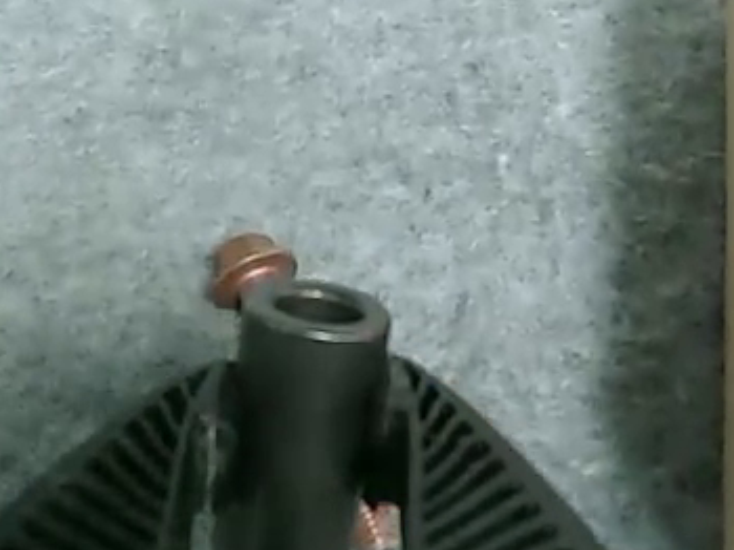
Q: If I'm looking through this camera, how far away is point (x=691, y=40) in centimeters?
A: 23.8 cm
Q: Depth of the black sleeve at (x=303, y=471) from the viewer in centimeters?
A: 11.2 cm
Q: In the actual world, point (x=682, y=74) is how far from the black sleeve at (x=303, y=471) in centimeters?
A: 16.5 cm
